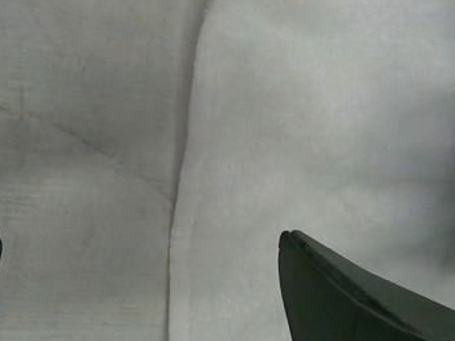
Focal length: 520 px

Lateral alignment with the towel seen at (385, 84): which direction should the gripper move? Right
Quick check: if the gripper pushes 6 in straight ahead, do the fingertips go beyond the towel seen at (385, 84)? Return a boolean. True
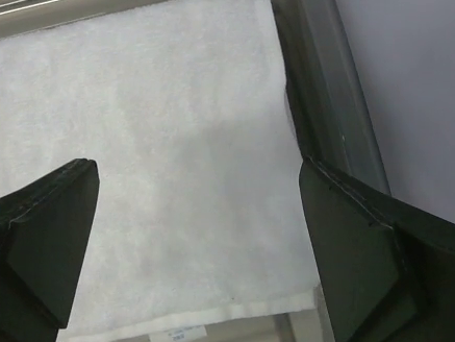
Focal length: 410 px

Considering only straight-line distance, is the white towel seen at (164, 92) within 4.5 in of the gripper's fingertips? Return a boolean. True
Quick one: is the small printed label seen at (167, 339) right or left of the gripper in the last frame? Left
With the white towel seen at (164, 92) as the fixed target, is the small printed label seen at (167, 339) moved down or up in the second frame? Up
